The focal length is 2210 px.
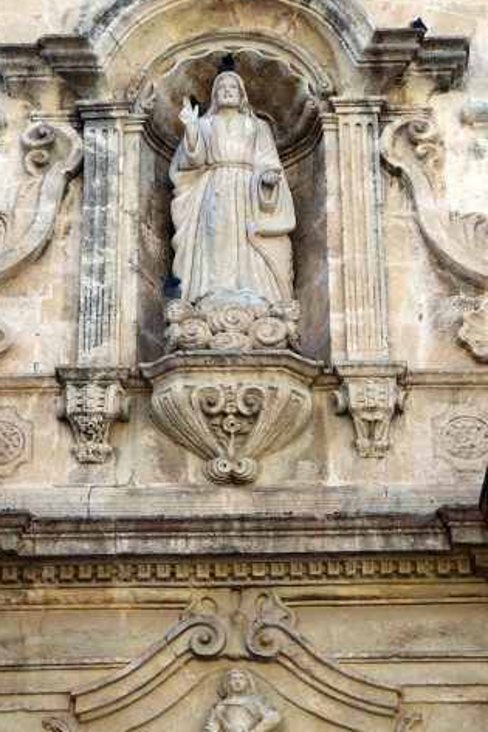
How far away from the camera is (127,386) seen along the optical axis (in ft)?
36.6

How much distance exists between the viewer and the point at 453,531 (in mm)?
10574

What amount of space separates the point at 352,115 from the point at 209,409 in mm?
2011

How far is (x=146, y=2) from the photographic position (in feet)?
39.4

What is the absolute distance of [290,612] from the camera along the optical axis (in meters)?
10.7

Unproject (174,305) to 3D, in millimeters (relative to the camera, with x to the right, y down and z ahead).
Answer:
(-353, -306, 11187)

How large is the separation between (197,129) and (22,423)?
1.89 m

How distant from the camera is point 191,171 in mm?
11760

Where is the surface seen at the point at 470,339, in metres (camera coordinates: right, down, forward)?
(1.16, -0.13, 11.33)

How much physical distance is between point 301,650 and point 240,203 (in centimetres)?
242

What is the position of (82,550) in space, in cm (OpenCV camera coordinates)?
(-77, 88, 1058)

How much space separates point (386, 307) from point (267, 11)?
75.1 inches

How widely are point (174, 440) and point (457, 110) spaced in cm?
253

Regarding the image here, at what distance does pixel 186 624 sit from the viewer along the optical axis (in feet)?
35.0

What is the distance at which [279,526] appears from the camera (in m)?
10.6

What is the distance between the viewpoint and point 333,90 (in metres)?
12.0

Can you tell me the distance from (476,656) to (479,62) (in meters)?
3.45

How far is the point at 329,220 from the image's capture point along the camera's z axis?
1167 centimetres
